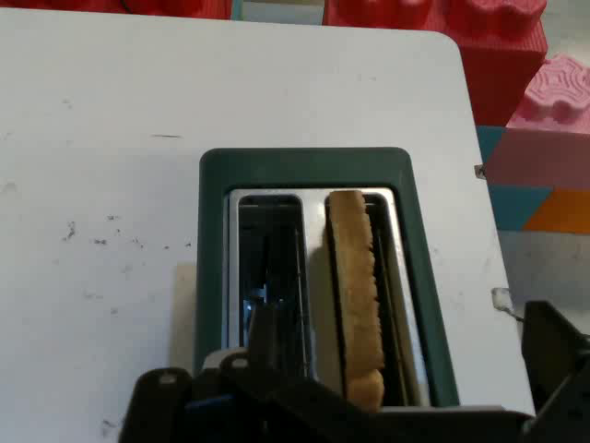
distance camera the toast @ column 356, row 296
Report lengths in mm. 225
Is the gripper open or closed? The gripper looks open.
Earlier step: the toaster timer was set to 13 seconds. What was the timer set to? The timer was set to 13 seconds.
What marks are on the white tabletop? Small dark scuffs and specks
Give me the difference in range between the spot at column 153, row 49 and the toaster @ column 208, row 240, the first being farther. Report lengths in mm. 286
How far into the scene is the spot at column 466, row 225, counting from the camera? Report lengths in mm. 496
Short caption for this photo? Bread in a two-slot toaster
